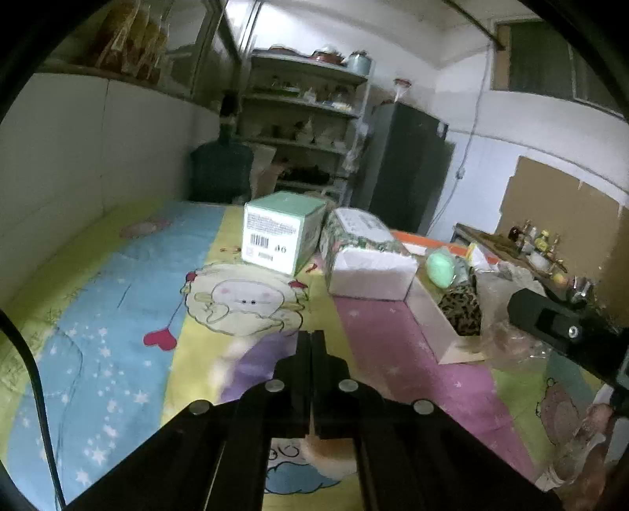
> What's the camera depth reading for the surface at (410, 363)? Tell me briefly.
It's 0.173m away.
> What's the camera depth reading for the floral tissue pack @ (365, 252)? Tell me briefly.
It's 0.210m away.
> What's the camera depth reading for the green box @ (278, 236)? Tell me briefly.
It's 0.232m away.
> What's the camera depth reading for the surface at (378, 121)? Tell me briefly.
It's 1.744m away.
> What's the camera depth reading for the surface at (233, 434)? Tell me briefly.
It's 0.052m away.
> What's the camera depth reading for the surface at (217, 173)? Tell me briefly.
It's 0.840m away.
